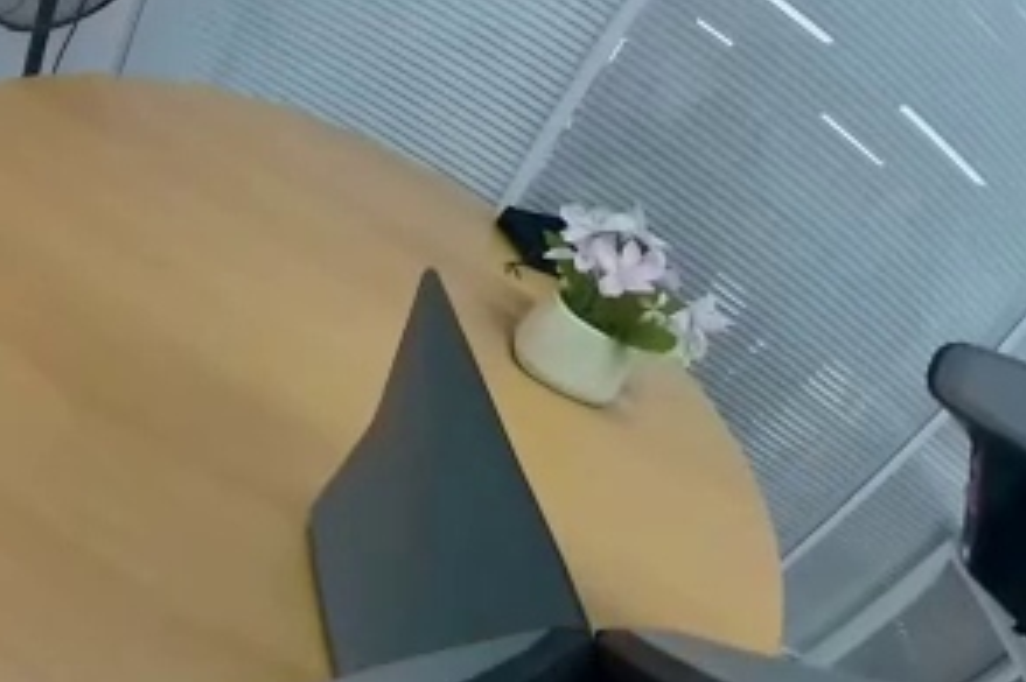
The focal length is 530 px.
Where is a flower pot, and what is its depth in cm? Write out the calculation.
Pixel: (558, 344)
Edges: (524, 321), (617, 389)
Size in the image = sqrt((617 - 524)^2 + (389 - 321)^2) = 115 px
Actual size: about 11.8 cm
Depth = focal length * actual size / size in the image = 530 * 11.8 / 115 = 54.4 cm
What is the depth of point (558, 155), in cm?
100.7
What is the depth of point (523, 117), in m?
0.983
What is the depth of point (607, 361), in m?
0.529
